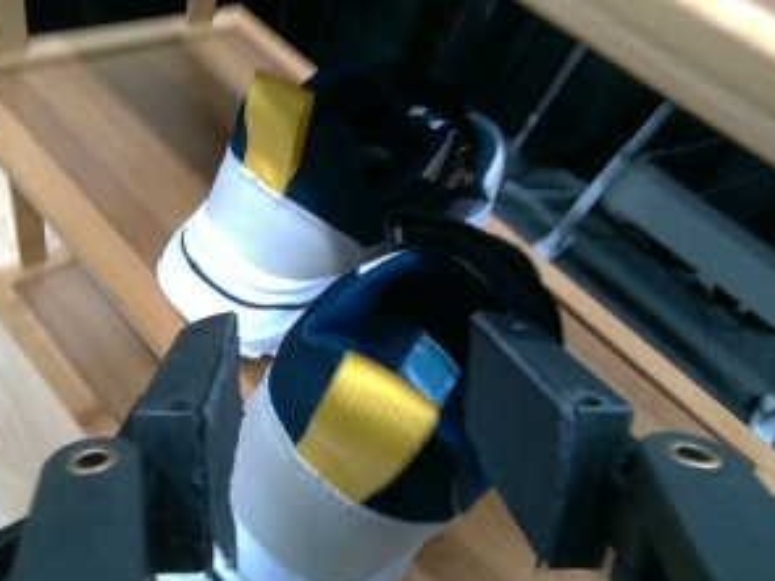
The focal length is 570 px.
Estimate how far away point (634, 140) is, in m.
1.341
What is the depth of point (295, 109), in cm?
18.9
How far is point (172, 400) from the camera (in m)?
0.074
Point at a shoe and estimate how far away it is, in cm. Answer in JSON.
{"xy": [355, 145], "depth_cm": 19.5}
